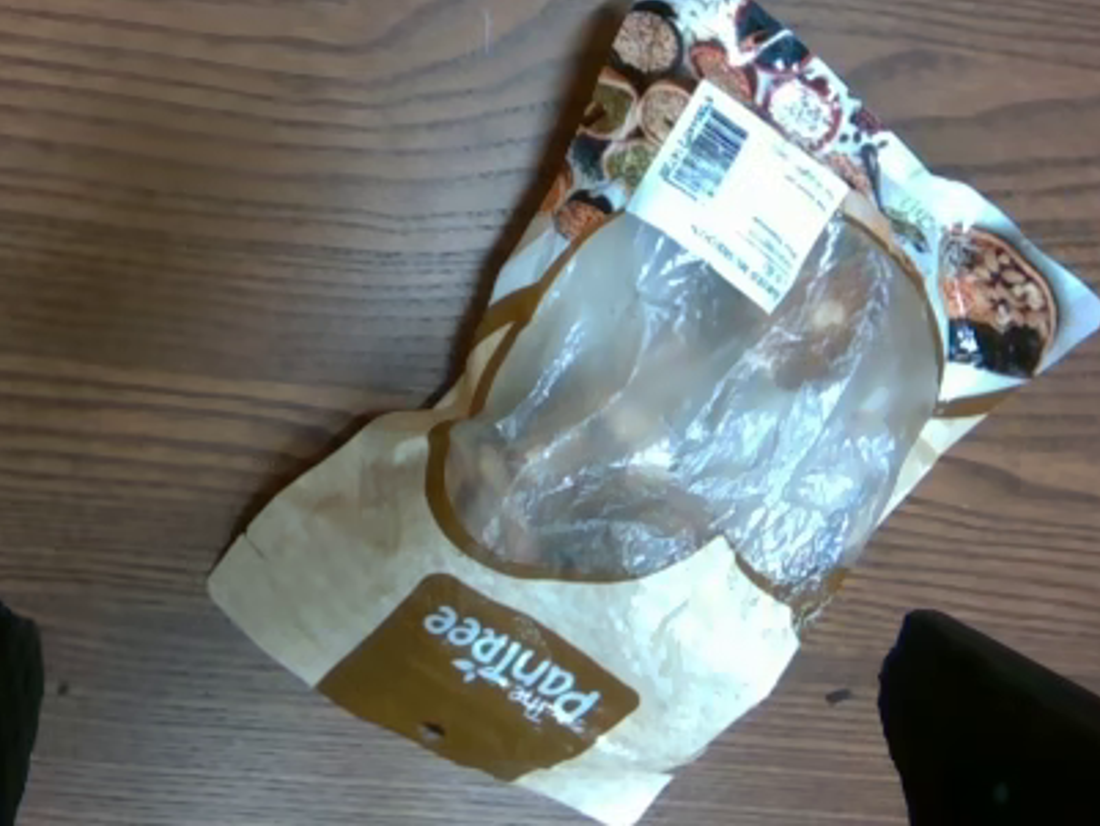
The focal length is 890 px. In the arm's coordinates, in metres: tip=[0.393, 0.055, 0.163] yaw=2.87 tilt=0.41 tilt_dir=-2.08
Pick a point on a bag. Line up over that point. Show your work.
Bag: at (539, 577)
Going straight down, the gripper lands at: (393, 419)
Gap right in the image ≈ 0.035 m
Gap up in the image ≈ -0.034 m
Image right, in the arm's axes = (cos(yaw), sin(yaw)) = (cos(2.87), sin(2.87)) = (-0.963, 0.268)
Image up, in the arm's axes = (-sin(yaw), cos(yaw)) = (-0.268, -0.963)
Move = gap right × image right + gap up × image up = 0.035 × (-0.963, 0.268) + (-0.034) × (-0.268, -0.963) = (-0.025, 0.042) m
Target = tip + move = (0.393, 0.055) + (-0.025, 0.042) = (0.368, 0.097) m
Distance to move = √((-0.025)² + 0.042²) = 0.049 m
Lined up before the move (within 0.02 m)? 0.049 ≥ 0.02, so no
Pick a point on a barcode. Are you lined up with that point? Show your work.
Barcode: at (709, 152)
Going straight down, the gripper lands at: (393, 419)
Gap right in the image ≈ 0.075 m
Gap up in the image ≈ 0.072 m
Image right, in the arm's axes = (cos(yaw), sin(yaw)) = (cos(2.87), sin(2.87)) = (-0.963, 0.268)
Image up, in the arm's axes = (-sin(yaw), cos(yaw)) = (-0.268, -0.963)
Move = gap right × image right + gap up × image up = 0.075 × (-0.963, 0.268) + 0.072 × (-0.268, -0.963) = (-0.092, -0.049) m
Target = tip + move = (0.393, 0.055) + (-0.092, -0.049) = (0.301, 0.006) m
Distance to move = √((-0.092)² + (-0.049)²) = 0.104 m
Lined up (within 0.02 m)? 0.104 ≥ 0.02, so no
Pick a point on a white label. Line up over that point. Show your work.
White label: at (739, 196)
Going straight down, the gripper lands at: (393, 419)
Gap right in the image ≈ 0.082 m
Gap up in the image ≈ 0.061 m
Image right, in the arm's axes = (cos(yaw), sin(yaw)) = (cos(2.87), sin(2.87)) = (-0.963, 0.268)
Image up, in the arm's axes = (-sin(yaw), cos(yaw)) = (-0.268, -0.963)
Move = gap right × image right + gap up × image up = 0.082 × (-0.963, 0.268) + 0.061 × (-0.268, -0.963) = (-0.095, -0.037) m
Target = tip + move = (0.393, 0.055) + (-0.095, -0.037) = (0.298, 0.018) m
Distance to move = √((-0.095)² + (-0.037)²) = 0.102 m
Lined up before the move (within 0.02 m)? 0.102 ≥ 0.02, so no
